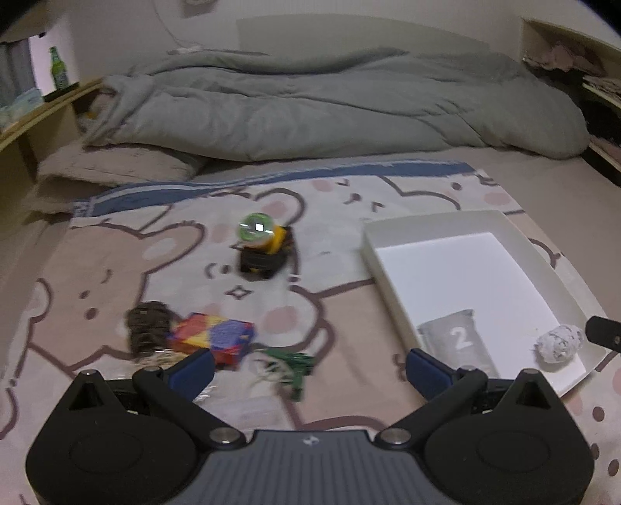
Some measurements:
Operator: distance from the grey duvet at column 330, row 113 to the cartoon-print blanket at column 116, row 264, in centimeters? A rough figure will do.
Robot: 60
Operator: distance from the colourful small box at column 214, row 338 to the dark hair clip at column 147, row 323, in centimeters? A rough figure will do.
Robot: 9
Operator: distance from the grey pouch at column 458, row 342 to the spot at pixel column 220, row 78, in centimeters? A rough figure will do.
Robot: 85
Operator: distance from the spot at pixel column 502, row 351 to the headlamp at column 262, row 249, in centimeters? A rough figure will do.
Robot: 35
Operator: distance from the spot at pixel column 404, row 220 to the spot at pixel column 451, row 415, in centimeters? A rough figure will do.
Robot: 38
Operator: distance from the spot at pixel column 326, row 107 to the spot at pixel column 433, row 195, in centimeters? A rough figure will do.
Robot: 36
